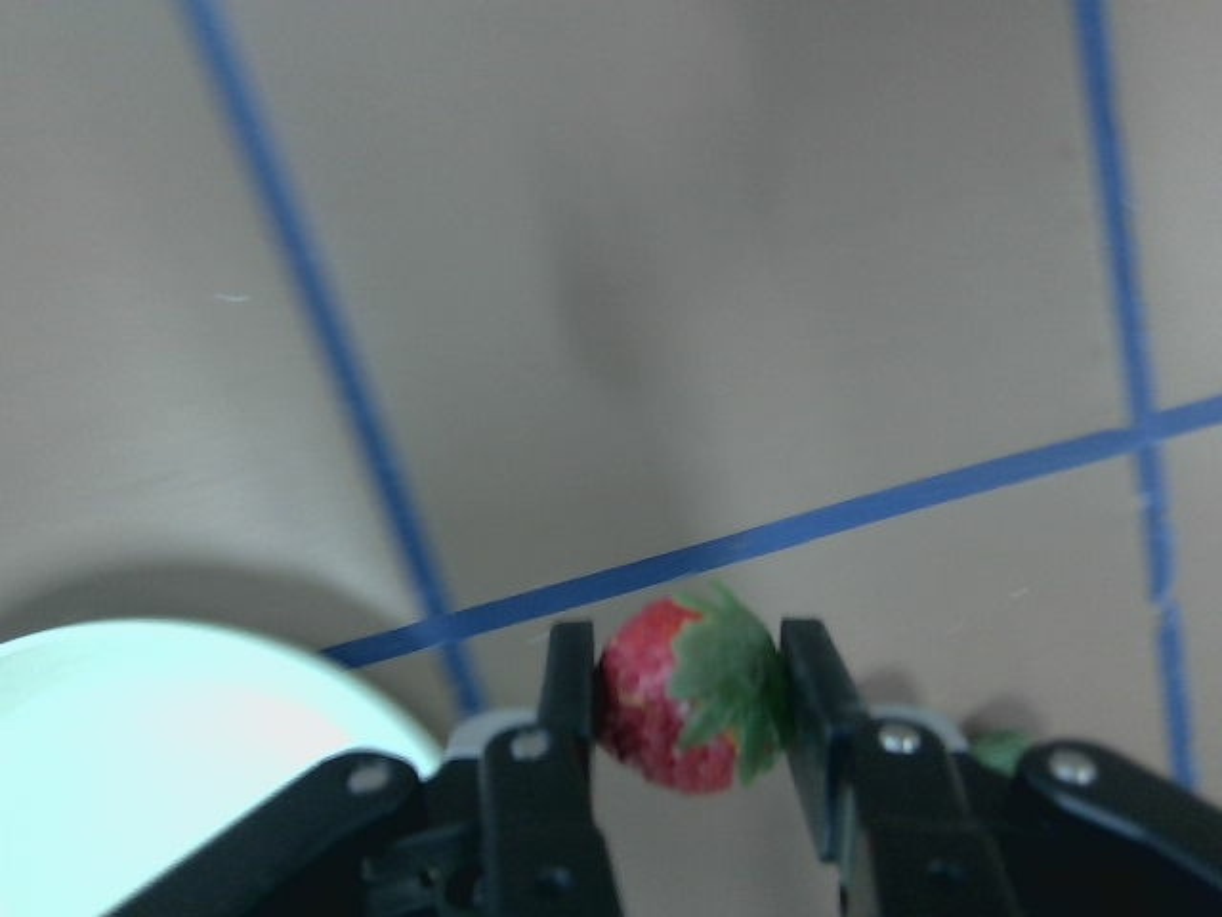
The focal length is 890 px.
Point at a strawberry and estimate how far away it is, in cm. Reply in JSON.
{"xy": [694, 707], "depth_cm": 13.9}
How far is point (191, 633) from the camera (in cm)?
25.0
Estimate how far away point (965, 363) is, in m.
0.280
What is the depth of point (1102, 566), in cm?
30.3
